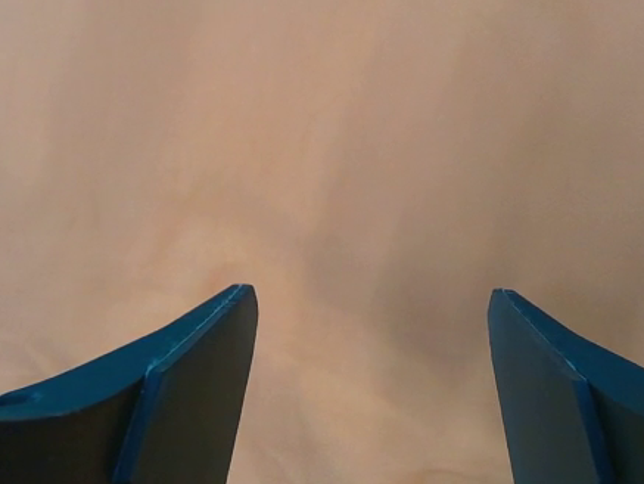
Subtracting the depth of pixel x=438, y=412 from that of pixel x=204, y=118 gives 0.066 m.
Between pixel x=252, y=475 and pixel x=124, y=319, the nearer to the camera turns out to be pixel x=252, y=475.
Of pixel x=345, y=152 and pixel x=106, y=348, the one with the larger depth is pixel x=106, y=348.
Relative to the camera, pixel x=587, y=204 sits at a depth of 0.178 m.
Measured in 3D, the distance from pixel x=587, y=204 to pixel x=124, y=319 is 0.217 m.
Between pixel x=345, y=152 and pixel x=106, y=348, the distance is 0.159 m.
